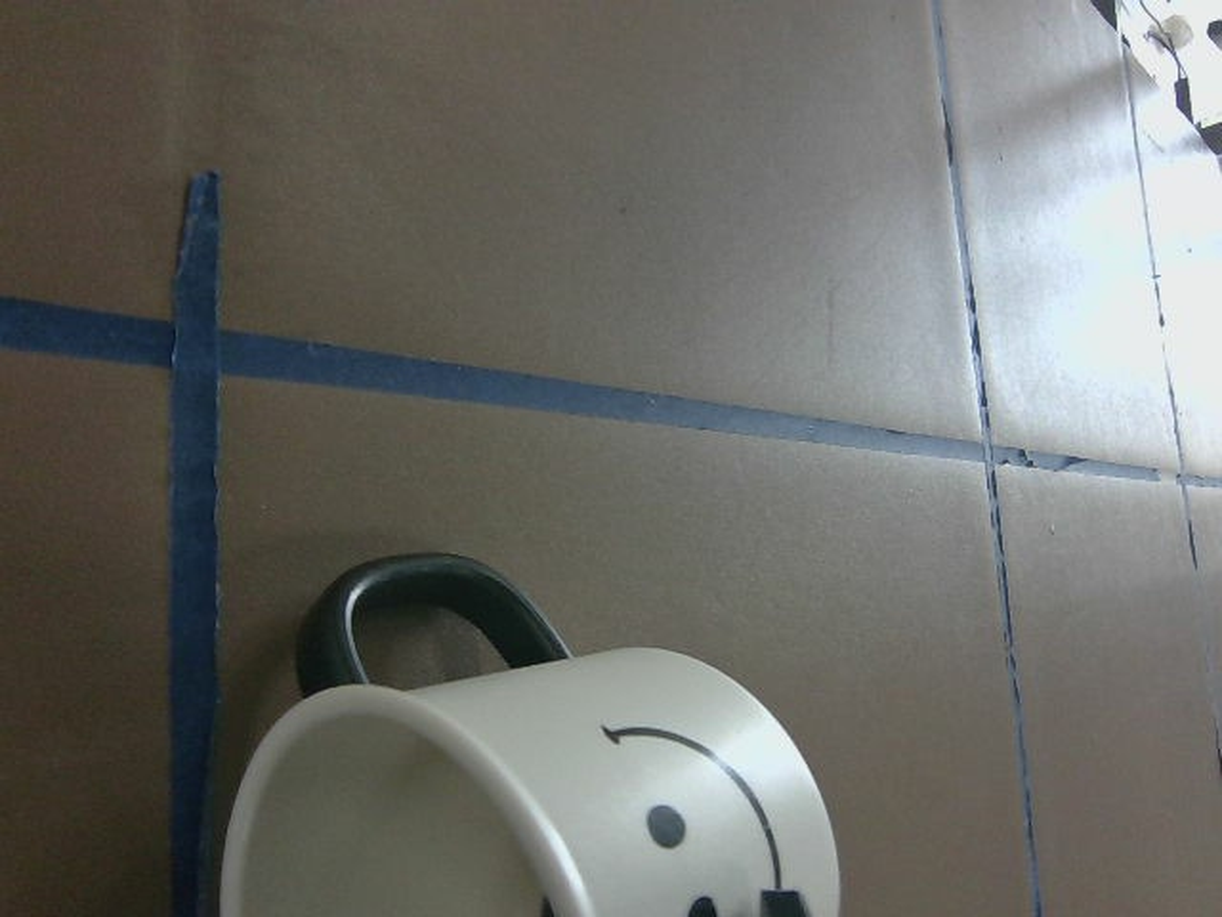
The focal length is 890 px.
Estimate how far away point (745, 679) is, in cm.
30.1
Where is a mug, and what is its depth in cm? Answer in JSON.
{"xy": [604, 784], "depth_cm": 14.0}
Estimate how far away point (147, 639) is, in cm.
17.4
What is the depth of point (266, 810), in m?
0.161
